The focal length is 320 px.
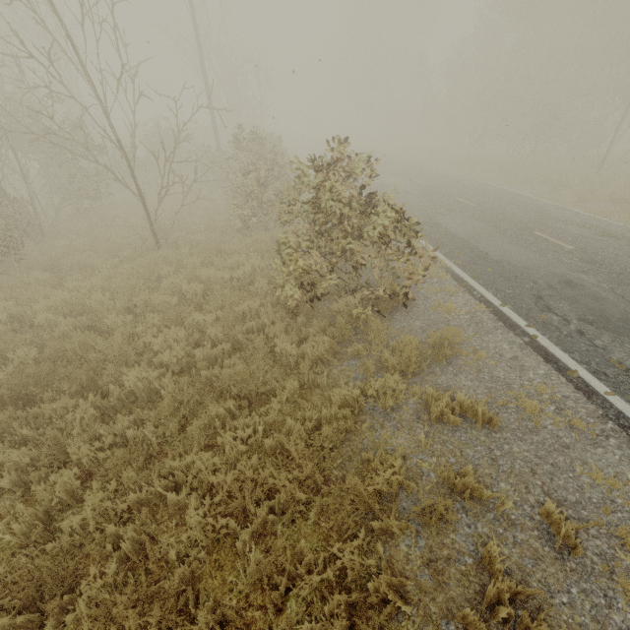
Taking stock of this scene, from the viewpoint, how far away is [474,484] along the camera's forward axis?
3.51 meters

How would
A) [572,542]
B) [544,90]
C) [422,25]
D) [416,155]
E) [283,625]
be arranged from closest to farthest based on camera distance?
1. [283,625]
2. [572,542]
3. [544,90]
4. [416,155]
5. [422,25]

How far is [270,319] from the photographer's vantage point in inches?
264

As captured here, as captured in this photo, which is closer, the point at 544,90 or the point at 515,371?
the point at 515,371

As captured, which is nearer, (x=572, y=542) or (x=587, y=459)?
(x=572, y=542)

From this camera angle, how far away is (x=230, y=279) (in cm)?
848

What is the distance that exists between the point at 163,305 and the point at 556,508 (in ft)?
24.6

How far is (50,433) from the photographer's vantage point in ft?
13.6

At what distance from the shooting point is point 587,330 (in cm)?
582

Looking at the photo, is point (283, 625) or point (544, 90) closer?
point (283, 625)

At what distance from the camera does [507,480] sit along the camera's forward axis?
12.3 feet

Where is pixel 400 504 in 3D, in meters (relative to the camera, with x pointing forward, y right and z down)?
(3.61, 0.98, 2.17)

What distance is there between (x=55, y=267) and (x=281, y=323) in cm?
779

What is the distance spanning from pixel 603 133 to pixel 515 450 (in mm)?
27494

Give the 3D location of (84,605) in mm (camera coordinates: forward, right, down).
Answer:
(2699, -1978, 2493)

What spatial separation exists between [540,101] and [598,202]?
9.57 meters

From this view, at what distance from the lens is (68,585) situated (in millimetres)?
3090

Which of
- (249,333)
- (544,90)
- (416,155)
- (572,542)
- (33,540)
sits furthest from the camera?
(416,155)

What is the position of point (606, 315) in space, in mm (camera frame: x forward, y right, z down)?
(6152, 5701, 10)

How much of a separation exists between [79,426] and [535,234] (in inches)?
486

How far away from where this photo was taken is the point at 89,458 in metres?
3.98

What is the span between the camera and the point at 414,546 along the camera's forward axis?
3.26 m
